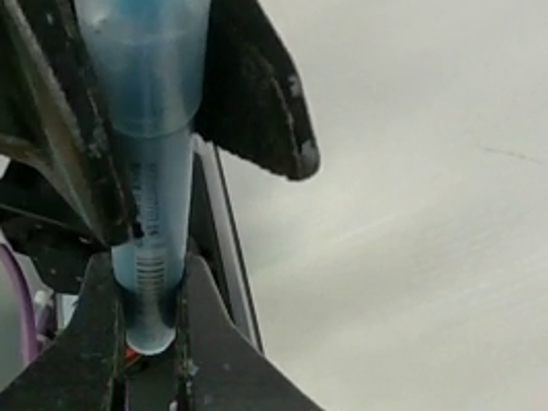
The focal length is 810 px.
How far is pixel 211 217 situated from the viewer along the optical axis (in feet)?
1.652

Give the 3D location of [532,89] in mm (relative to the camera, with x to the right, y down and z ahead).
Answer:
(139, -64, 459)

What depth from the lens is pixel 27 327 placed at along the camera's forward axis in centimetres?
51.1

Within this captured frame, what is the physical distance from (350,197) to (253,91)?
0.399 m

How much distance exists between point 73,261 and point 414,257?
0.583 ft

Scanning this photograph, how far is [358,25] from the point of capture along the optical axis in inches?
21.40

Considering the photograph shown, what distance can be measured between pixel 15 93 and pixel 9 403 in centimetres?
4.4

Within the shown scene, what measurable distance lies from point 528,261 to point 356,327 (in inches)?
3.55

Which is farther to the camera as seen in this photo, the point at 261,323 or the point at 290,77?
the point at 261,323

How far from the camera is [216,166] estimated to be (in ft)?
1.753

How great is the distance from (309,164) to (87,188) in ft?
0.070

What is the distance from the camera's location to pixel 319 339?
43.7 cm

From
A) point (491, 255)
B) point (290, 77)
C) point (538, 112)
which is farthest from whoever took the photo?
point (538, 112)

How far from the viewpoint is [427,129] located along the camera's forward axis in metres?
0.477

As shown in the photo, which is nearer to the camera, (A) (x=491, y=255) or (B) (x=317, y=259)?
(A) (x=491, y=255)

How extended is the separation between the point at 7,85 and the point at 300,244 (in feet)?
1.209

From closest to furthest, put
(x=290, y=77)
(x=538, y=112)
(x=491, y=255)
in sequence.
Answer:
(x=290, y=77)
(x=491, y=255)
(x=538, y=112)

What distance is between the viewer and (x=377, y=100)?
1.652ft

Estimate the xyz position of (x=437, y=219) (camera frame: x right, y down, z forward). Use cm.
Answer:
(8.5, 0.7, 44.4)

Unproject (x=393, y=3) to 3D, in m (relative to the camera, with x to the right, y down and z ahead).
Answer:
(0.077, -0.134, 0.539)

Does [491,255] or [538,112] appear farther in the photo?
[538,112]

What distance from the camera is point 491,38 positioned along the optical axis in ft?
1.607

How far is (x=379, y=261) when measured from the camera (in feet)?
1.460
